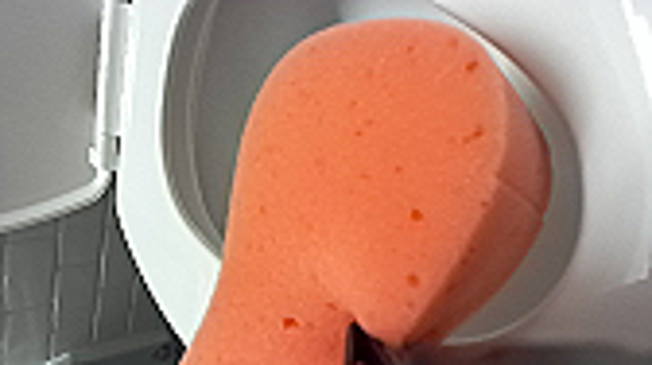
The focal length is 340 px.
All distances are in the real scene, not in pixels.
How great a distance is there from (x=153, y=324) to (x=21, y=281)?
34.4 cm

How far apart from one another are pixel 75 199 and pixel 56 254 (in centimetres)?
41.2

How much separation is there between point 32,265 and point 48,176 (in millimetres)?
430

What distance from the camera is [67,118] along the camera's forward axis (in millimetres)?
349

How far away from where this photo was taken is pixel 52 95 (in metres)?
0.340

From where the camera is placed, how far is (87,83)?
13.73 inches

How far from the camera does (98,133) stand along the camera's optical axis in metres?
0.356

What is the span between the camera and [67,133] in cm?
35.2

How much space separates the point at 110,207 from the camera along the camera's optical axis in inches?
27.45

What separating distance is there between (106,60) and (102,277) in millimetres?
598

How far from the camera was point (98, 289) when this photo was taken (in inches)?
29.81

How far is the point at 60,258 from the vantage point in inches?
26.56

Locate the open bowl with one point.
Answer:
(227, 79)

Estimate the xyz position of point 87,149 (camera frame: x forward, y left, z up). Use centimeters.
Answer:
(36.4, 24.8, 3.9)

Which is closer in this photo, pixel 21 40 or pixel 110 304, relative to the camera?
pixel 21 40

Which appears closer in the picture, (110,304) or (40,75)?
(40,75)

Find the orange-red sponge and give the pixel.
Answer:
(390, 184)

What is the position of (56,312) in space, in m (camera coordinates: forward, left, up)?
(0.714, 0.552, -0.269)
